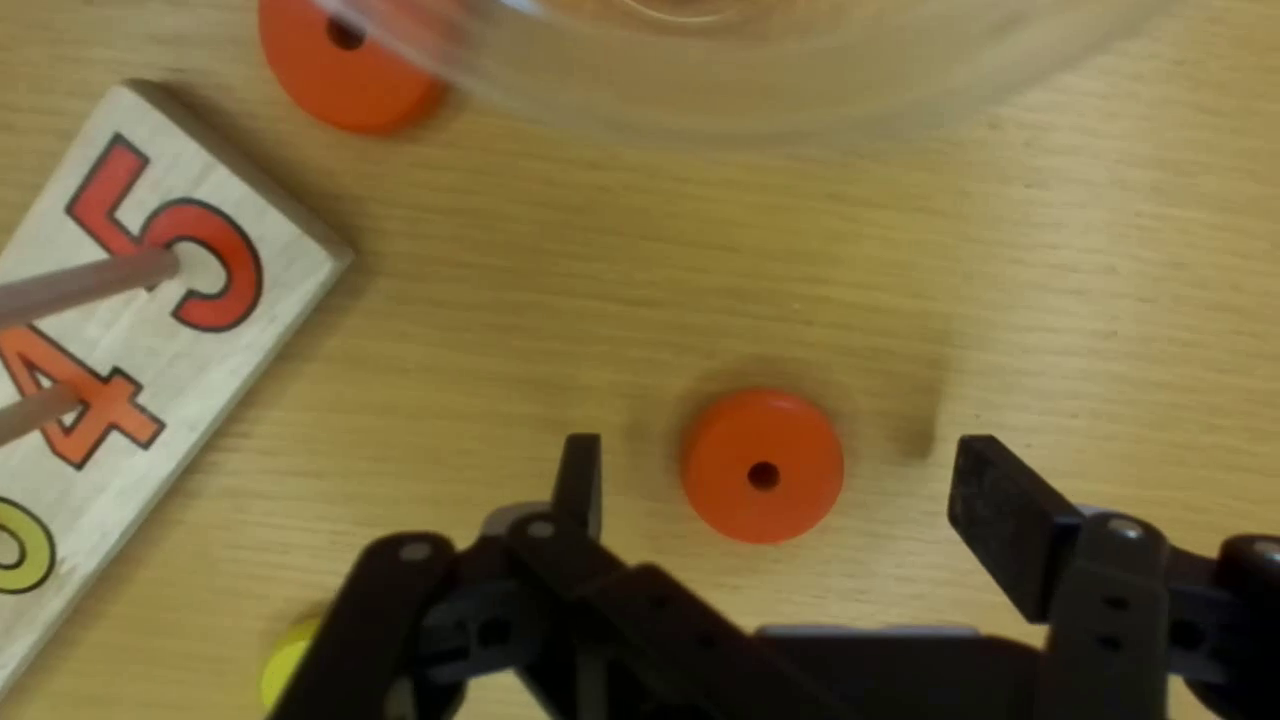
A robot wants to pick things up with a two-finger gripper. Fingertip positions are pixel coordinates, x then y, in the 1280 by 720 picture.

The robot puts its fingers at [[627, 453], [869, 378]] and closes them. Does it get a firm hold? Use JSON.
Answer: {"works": false, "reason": "slips"}

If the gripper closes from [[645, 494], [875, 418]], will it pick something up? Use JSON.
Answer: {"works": true}

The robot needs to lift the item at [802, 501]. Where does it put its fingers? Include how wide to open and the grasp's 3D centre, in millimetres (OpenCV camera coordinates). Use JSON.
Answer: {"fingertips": [[641, 493], [881, 428]], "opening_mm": 59, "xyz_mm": [28, 23, 175]}

